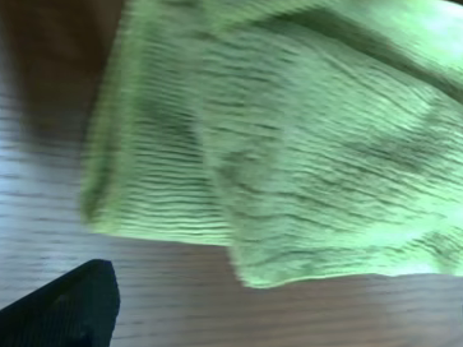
### I'm teleoperating. How do I nudge the gripper in its own frame to get to the lime-green cloth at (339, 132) in centimetres?
1.9 right; 0.9 up; 6.2 forward

